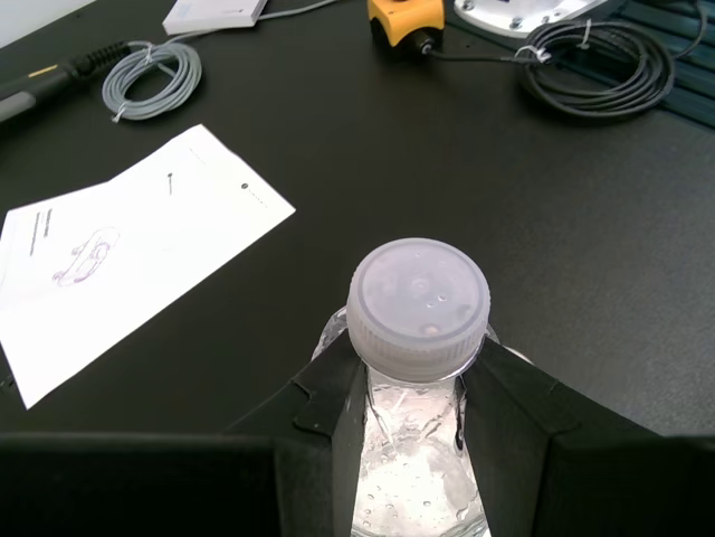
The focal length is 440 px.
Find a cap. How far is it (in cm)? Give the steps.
Location: (419, 293)
Edges: (404, 382), (430, 240)
Apparent span = √((430 − 404)² + (382 − 240)²) = 144 px
Actual span ≈ 3.0 cm
Distance = focal length × actual span / apparent span = 440 × 3.0 / 144 = 9.2 cm
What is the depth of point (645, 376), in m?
0.32
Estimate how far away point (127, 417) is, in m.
0.35
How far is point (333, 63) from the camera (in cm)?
57.7
